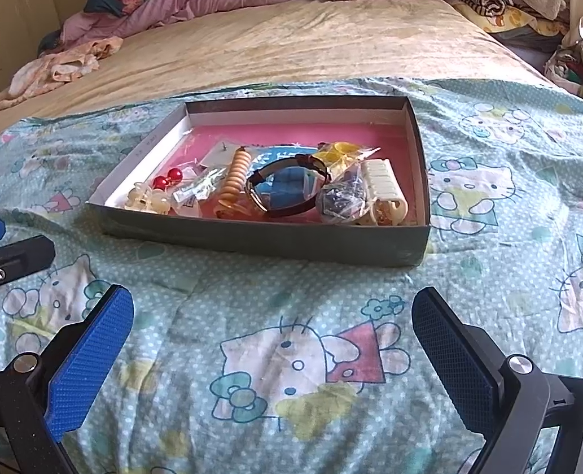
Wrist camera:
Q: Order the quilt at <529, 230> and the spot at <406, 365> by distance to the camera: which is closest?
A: the spot at <406, 365>
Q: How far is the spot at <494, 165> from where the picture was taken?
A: 318 mm
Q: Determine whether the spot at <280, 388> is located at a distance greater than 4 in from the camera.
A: yes
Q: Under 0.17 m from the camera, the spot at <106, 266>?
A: no
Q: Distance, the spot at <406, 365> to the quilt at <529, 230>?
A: 168 mm
